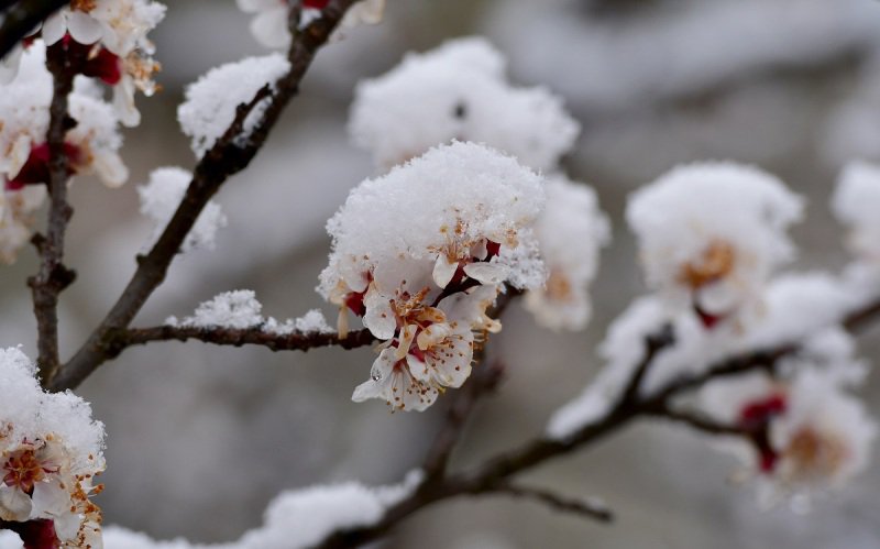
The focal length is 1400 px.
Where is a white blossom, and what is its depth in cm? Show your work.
Position in the image: (432, 264)
Opposite edges: (371, 396), (485, 147)
Apparent span = sqrt((485 - 371)^2 + (396 - 147)^2) = 274 px
Actual span ≈ 5.3 cm
Depth = focal length * actual span / apparent span = 1400 * 5.3 / 274 = 27.1 cm
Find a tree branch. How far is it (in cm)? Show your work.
Position in the image: (57, 221)
Opposite edges: (44, 383), (61, 46)
Apparent span = sqrt((61 - 44)^2 + (383 - 46)^2) = 337 px
Actual span ≈ 7.3 cm
Depth = focal length * actual span / apparent span = 1400 * 7.3 / 337 = 30.3 cm
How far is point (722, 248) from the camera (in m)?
0.426
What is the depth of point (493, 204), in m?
0.270
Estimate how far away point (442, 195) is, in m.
0.270
